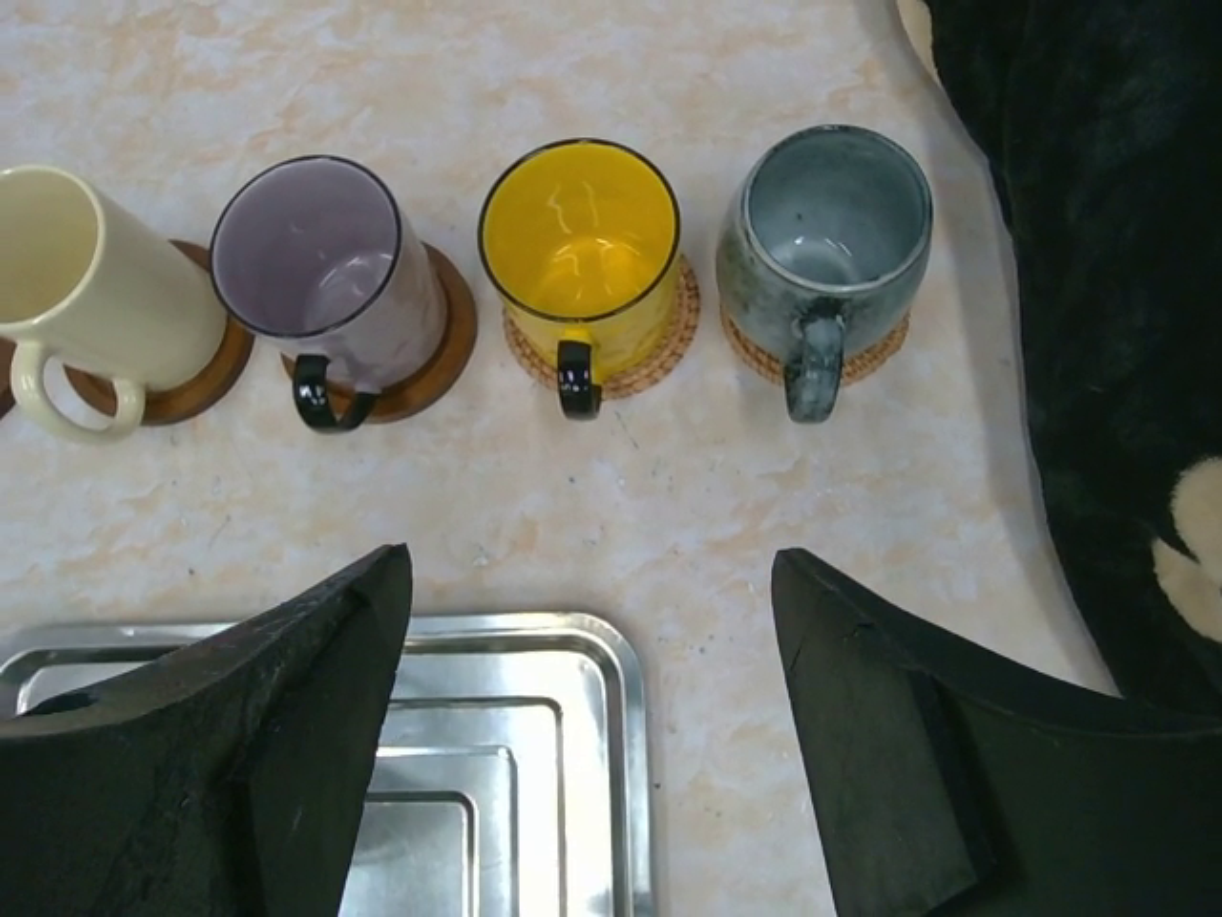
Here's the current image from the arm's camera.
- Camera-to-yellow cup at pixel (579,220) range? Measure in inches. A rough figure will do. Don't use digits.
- fifteen inches
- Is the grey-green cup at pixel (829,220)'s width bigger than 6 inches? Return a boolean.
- false
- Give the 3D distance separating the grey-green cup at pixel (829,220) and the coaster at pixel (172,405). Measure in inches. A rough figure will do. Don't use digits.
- fourteen inches
